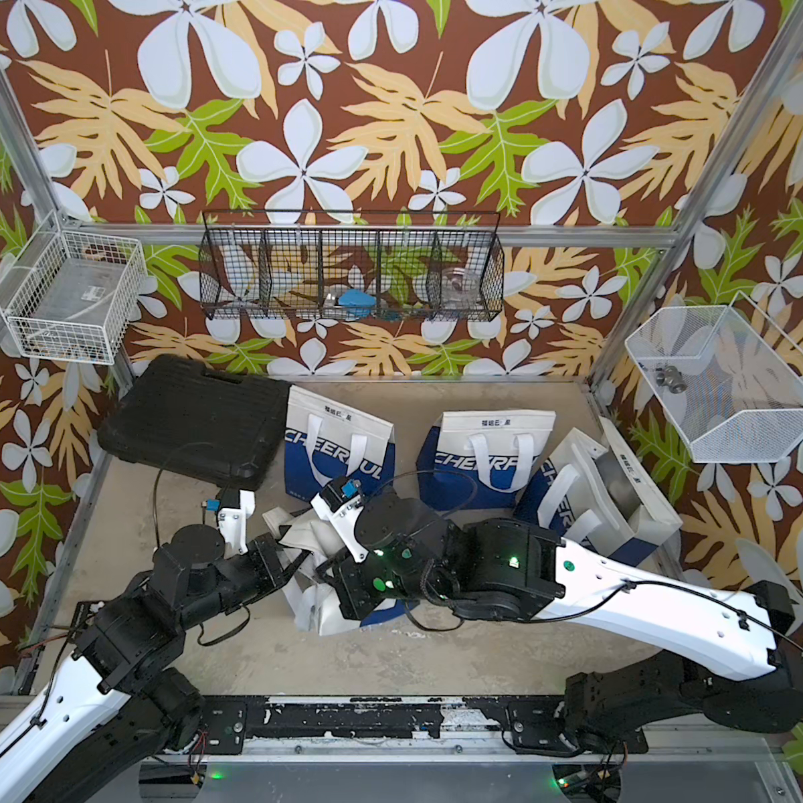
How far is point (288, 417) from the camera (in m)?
0.884
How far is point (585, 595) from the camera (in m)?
0.410
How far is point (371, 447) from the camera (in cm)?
83.0
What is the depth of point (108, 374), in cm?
119.5
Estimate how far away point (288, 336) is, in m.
1.177
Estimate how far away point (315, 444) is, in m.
0.863
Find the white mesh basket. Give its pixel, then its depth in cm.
(696, 360), 90.6 cm
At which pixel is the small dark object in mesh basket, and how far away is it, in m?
(670, 377), 0.862 m
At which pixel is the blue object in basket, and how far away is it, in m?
(357, 302), 0.964 m
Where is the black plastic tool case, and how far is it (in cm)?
(207, 424), 104.8 cm
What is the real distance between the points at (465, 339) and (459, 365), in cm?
8.5
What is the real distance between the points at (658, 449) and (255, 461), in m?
0.849
